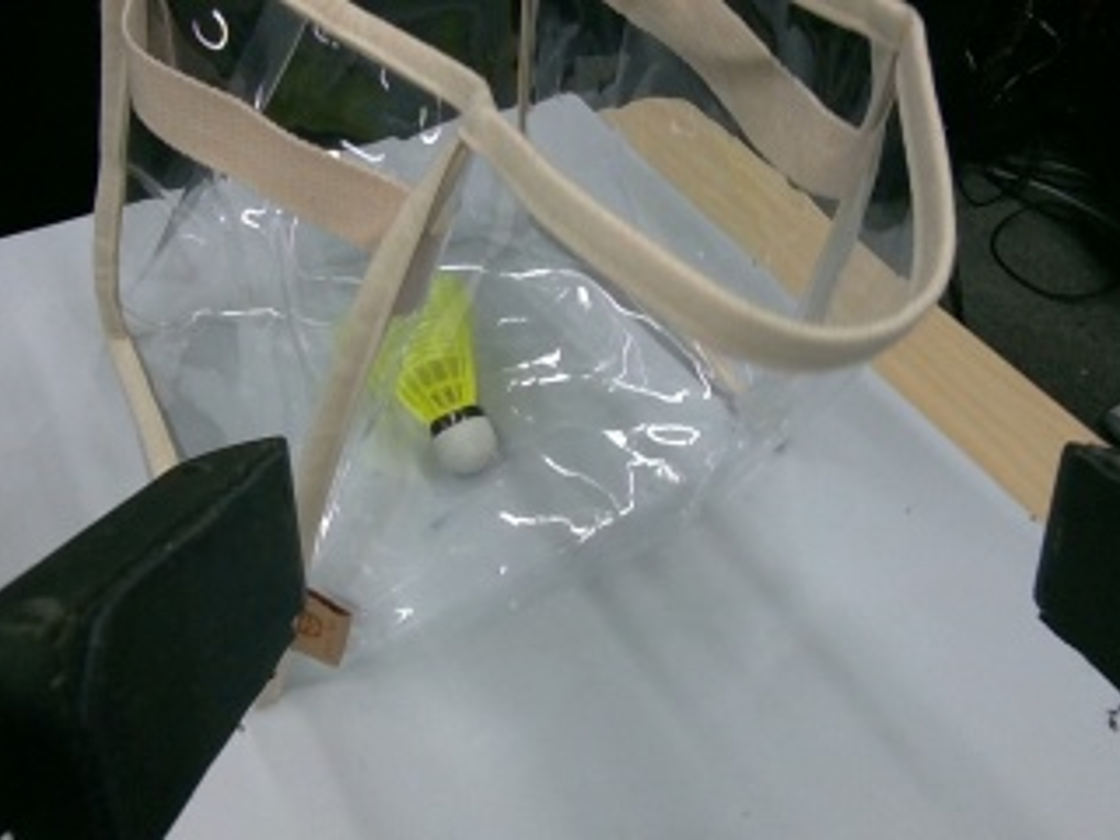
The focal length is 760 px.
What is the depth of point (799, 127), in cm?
23.8
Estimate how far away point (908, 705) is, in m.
0.29
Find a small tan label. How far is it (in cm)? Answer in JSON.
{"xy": [323, 621], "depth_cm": 24.5}
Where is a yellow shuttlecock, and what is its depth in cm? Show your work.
Position in the image: (439, 362)
Edge pixels: (395, 385), (474, 370)
Size in pixels = √((474 − 395)² + (385 − 370)²) = 80 px
Real size ≈ 3.6 cm
Distance from the camera = focal length × real size / size in pixels = 760 × 3.6 / 80 = 34.2 cm
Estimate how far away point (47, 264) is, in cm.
38.6
